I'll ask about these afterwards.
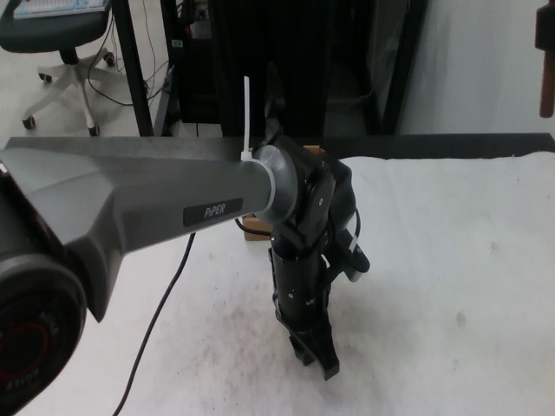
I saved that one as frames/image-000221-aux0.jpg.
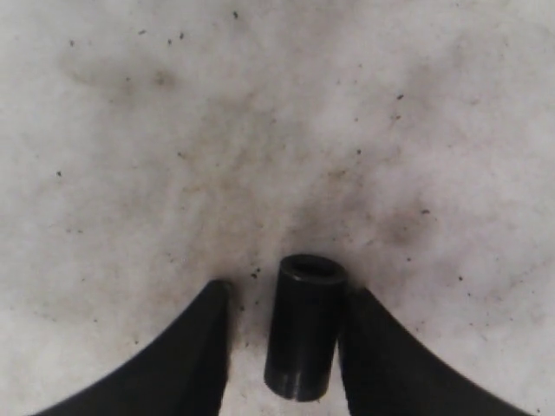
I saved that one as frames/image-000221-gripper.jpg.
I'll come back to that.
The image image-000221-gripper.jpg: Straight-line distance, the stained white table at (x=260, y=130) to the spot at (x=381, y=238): four centimetres.
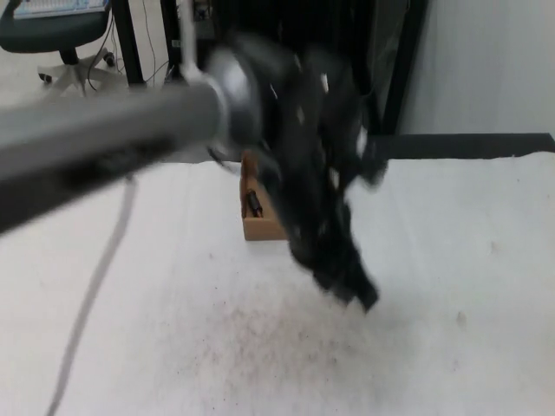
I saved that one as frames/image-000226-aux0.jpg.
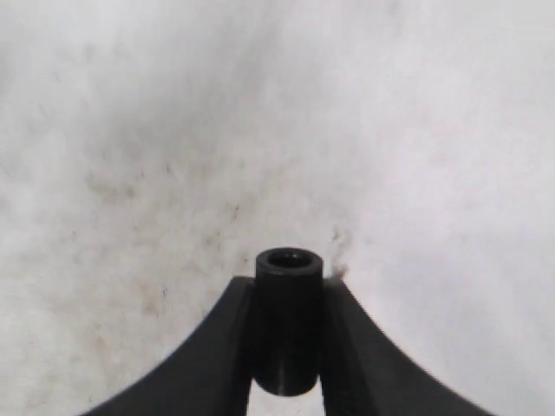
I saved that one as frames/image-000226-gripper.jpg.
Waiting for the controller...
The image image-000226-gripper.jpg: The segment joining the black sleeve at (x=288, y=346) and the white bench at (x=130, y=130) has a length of nineteen centimetres.
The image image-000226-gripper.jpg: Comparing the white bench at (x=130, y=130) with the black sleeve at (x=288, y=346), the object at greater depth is the white bench.
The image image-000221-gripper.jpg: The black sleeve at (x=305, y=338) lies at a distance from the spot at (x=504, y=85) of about eight centimetres.
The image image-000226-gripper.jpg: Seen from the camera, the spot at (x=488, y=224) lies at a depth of twenty-nine centimetres.
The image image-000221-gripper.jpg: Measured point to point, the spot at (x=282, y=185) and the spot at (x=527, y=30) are seven centimetres apart.
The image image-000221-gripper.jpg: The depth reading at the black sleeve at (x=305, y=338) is eleven centimetres.
